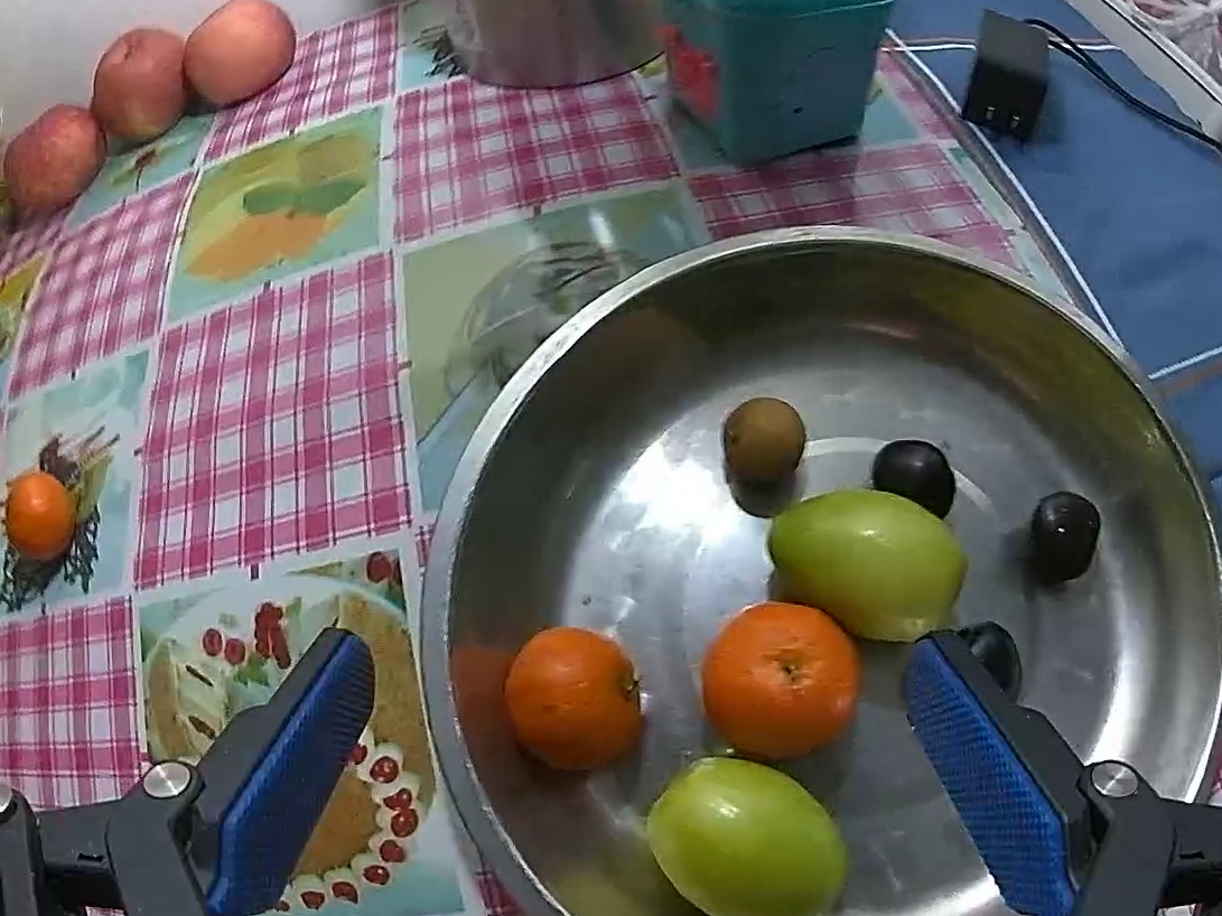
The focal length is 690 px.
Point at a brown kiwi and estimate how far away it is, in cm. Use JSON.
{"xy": [764, 439], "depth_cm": 19.1}
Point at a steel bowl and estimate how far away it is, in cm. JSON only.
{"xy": [1165, 460], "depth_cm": 16.9}
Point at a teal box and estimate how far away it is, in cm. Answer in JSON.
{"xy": [776, 50], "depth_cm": 21.6}
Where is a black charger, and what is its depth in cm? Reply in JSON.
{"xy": [1007, 81], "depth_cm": 24.9}
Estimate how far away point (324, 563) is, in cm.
20.6
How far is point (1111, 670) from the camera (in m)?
0.165
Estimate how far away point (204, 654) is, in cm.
19.4
